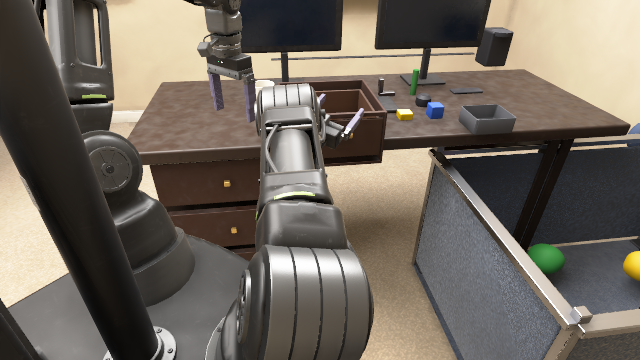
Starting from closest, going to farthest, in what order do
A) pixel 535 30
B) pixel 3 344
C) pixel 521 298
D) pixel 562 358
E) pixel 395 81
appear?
pixel 3 344
pixel 562 358
pixel 521 298
pixel 395 81
pixel 535 30

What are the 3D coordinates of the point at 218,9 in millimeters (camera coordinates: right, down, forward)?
(-217, -365, 810)

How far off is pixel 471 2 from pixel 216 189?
1315 mm

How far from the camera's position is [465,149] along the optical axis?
1516 millimetres

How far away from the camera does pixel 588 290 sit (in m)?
1.71

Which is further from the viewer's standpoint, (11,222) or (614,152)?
(11,222)

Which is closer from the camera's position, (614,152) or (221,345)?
(221,345)

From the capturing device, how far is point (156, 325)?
525mm

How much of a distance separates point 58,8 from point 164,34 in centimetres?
271.4

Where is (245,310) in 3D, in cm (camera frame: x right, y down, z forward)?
(-6.1, 10.7, 31.0)

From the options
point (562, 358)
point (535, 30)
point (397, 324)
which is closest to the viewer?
point (562, 358)

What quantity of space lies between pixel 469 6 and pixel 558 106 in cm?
56.3

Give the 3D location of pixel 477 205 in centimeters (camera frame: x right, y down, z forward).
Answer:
(50.1, 8.1, 120.2)

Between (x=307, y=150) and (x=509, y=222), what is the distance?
5.267ft

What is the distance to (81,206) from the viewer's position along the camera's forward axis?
329mm

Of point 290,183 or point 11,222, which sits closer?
point 290,183

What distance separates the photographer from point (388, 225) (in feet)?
6.92

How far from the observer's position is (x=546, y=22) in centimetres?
280.1

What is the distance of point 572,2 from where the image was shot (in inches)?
100.59

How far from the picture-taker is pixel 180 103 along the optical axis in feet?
5.11

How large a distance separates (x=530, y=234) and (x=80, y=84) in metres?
1.93

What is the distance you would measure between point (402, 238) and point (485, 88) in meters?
0.85

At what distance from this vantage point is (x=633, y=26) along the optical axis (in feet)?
7.04
